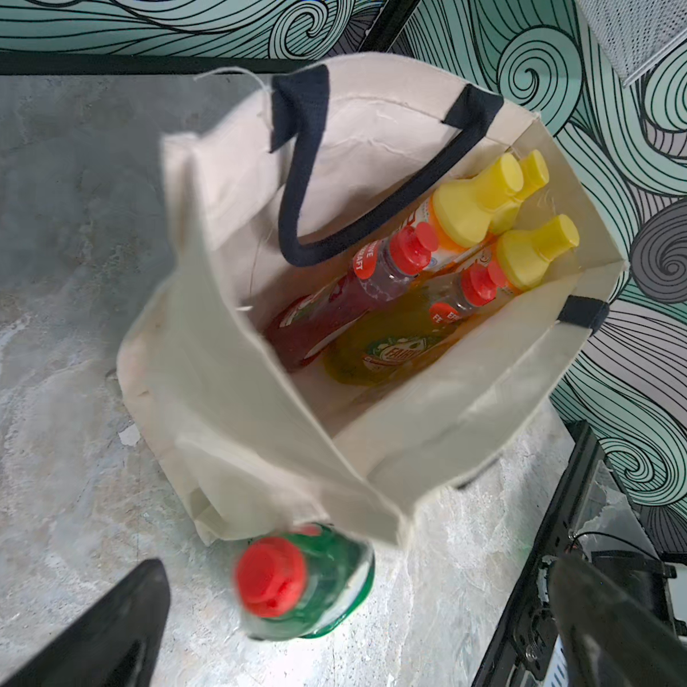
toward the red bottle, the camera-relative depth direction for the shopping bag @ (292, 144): farther
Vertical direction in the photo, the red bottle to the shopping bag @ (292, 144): up.
